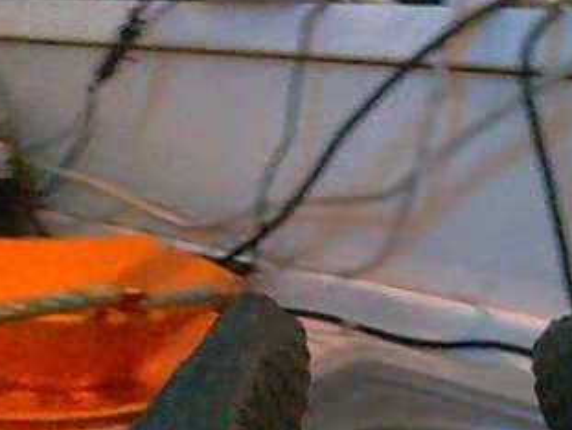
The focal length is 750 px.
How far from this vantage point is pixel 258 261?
1.904 ft

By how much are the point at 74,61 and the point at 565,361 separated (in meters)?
0.688

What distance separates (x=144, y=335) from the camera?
0.387 meters

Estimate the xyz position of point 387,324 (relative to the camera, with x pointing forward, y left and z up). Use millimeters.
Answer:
(527, -73, -79)

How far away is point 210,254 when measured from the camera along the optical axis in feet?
1.959

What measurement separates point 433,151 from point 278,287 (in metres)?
0.164

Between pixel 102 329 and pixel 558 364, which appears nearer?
pixel 558 364

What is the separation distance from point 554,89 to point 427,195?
11.0 cm

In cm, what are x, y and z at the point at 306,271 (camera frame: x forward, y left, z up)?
(57.1, -1.6, -4.4)

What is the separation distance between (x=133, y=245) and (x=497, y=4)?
282mm

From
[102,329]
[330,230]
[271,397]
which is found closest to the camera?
[271,397]

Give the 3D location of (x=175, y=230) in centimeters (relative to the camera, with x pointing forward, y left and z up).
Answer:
(63.5, 9.1, -1.4)

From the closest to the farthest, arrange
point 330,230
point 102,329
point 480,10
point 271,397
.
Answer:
point 271,397 < point 102,329 < point 480,10 < point 330,230

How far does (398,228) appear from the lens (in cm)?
52.2

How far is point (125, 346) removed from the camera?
0.389 m

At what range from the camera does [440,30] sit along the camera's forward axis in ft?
1.578

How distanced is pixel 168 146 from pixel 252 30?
0.133 m

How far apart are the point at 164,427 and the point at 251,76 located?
53.5 cm

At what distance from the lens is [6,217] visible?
729 millimetres

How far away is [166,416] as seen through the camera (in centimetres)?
7.3

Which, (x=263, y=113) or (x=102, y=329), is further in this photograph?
(x=263, y=113)

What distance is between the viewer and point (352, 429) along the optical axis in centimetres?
39.0

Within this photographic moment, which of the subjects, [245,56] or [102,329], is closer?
[102,329]
